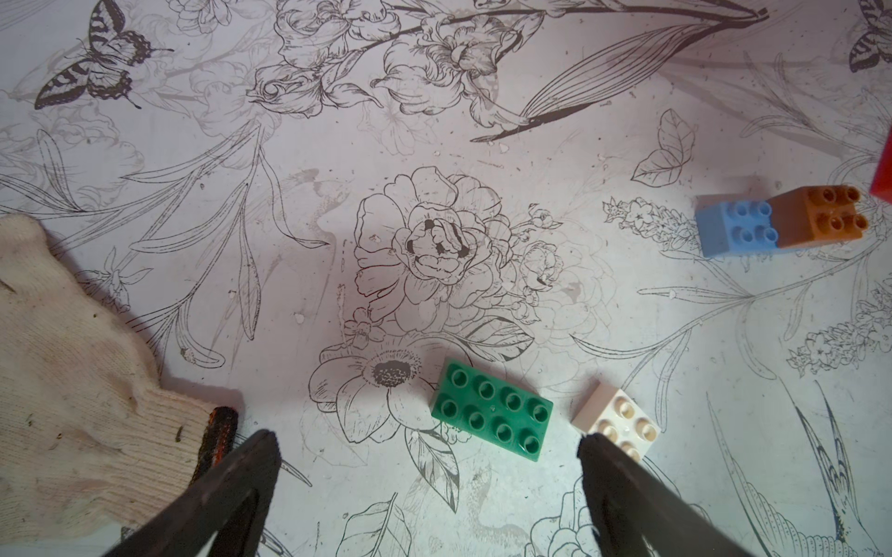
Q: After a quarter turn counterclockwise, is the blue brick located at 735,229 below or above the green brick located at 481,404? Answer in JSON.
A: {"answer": "above"}
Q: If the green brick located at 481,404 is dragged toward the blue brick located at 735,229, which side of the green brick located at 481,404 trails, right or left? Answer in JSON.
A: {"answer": "left"}
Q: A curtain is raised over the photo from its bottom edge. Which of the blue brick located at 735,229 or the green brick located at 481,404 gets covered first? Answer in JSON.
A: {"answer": "the green brick"}
